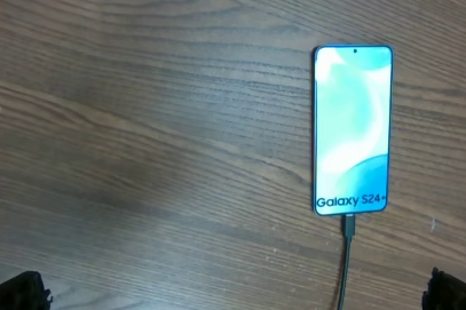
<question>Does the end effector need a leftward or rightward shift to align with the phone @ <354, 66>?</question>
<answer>right</answer>
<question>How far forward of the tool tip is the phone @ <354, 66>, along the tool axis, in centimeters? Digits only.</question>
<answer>26.8</answer>
